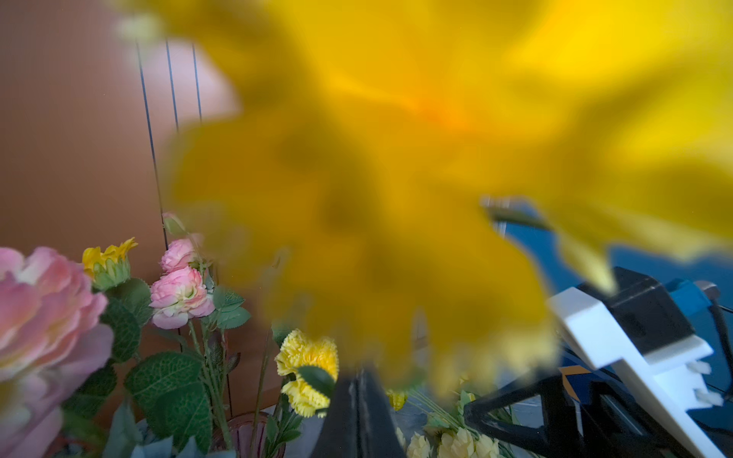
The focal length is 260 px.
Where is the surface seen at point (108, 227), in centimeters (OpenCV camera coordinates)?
(-40.3, 0.5, 41.2)

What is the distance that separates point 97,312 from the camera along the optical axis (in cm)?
8.8

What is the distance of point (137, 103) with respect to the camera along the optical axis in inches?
15.66

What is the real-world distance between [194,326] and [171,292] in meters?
0.055

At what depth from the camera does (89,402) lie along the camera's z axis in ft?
0.385

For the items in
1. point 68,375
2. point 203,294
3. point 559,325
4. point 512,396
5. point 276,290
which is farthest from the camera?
point 203,294

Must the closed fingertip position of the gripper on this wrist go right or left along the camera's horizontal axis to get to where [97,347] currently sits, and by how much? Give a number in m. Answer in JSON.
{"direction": "left", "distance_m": 0.096}

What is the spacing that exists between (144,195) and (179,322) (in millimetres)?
253

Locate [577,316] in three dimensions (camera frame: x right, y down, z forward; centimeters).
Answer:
(11.5, 4.5, 13.5)

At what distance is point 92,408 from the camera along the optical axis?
118mm

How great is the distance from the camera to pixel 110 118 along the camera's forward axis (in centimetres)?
38.8

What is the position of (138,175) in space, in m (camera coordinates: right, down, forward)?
(-0.358, -0.074, 0.416)

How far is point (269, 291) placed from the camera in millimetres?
62

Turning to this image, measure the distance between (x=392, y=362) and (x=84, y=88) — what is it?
552mm

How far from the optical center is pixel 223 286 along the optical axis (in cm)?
31.4

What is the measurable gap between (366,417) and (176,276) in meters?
0.313

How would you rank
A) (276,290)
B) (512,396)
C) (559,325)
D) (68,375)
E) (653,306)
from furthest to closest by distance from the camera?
(512,396) > (559,325) > (653,306) > (68,375) > (276,290)

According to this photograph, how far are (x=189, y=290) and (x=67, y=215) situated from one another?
0.278m

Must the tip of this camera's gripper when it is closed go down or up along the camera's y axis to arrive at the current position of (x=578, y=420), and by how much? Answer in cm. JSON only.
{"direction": "down", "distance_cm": 8.8}

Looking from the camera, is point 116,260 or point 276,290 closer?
point 276,290

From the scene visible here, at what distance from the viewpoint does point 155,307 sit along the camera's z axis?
0.907 feet

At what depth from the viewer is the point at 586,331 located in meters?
0.133

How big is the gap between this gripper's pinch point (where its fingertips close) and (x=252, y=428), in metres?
0.327

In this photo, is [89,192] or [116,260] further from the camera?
[89,192]

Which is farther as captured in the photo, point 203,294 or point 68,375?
point 203,294

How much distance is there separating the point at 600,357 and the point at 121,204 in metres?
0.589

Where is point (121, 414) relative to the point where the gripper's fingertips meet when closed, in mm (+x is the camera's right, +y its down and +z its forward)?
(-109, 31, 22)
